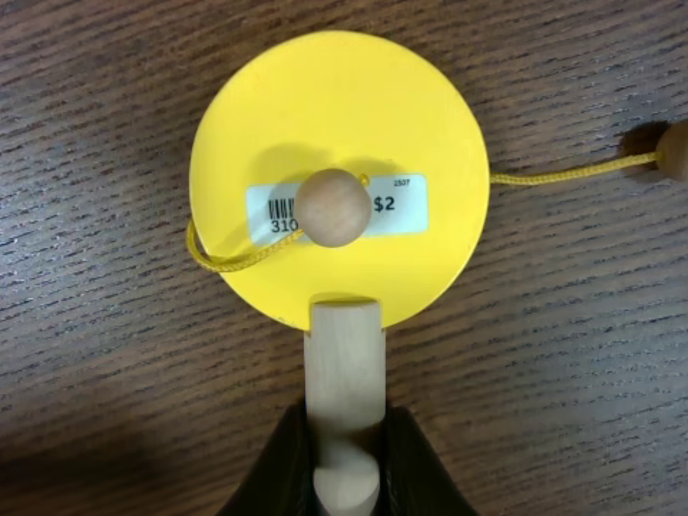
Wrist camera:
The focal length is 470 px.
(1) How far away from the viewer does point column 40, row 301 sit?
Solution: Maybe 9.3 cm.
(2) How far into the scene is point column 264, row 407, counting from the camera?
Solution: I'd say 9.9 cm.
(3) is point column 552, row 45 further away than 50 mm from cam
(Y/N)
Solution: Y
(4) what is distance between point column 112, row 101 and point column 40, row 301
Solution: ~4.2 cm
